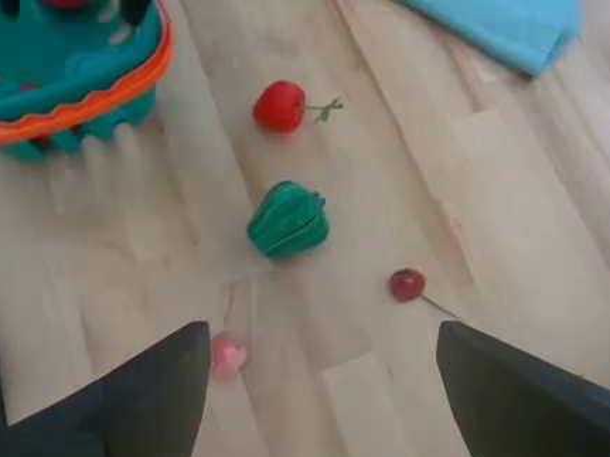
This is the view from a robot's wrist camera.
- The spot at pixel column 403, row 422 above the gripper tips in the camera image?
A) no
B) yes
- A) no
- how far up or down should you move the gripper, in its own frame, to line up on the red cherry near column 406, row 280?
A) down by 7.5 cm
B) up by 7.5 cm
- A) down by 7.5 cm
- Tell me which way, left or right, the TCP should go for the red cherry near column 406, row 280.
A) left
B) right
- B) right
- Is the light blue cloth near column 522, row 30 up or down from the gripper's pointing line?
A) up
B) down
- A) up
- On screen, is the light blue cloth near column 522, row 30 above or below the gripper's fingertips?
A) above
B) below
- A) above
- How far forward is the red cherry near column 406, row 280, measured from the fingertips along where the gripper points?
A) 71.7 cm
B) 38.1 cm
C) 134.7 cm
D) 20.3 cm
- D) 20.3 cm
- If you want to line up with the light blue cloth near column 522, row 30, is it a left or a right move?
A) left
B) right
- B) right
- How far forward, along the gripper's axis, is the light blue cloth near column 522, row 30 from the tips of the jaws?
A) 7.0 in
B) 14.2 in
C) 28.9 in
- B) 14.2 in
